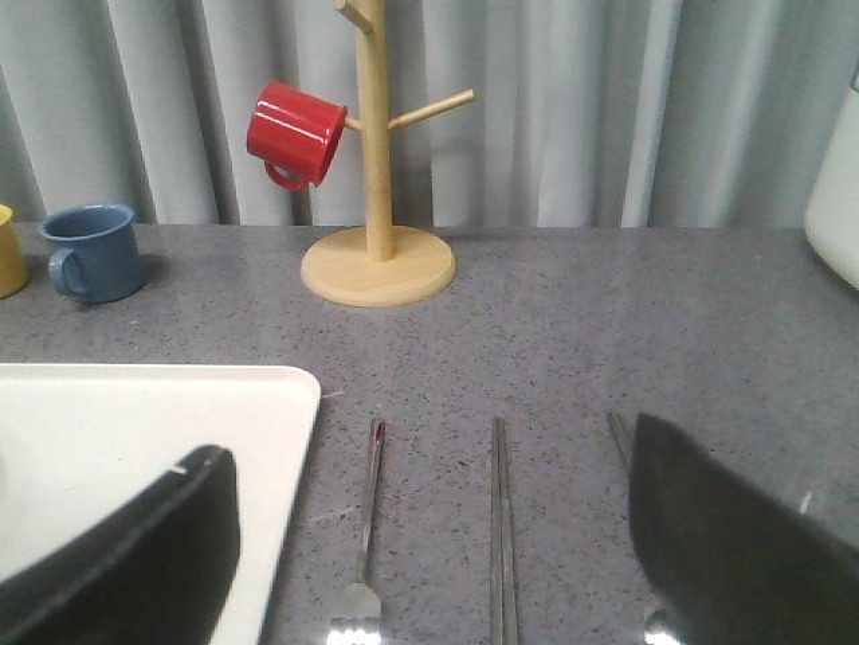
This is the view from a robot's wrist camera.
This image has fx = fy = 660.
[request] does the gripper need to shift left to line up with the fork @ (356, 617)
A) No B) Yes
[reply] B
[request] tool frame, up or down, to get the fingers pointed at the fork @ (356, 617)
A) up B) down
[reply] B
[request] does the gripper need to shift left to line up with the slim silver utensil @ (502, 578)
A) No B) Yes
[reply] A
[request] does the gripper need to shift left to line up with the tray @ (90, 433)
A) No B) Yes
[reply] B
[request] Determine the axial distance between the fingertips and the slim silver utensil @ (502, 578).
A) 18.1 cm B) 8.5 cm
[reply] A
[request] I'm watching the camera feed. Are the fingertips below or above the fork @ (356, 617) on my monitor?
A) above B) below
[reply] A
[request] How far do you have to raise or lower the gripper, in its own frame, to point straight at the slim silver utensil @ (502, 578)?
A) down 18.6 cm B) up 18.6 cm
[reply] A
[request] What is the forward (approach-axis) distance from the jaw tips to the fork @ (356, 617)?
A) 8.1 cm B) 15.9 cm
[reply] B
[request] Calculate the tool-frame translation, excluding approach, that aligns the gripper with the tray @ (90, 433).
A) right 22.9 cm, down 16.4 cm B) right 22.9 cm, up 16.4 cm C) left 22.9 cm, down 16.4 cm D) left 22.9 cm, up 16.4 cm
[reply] C
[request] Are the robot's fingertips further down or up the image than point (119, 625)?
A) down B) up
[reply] B
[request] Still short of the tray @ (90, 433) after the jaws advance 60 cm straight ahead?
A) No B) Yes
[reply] A
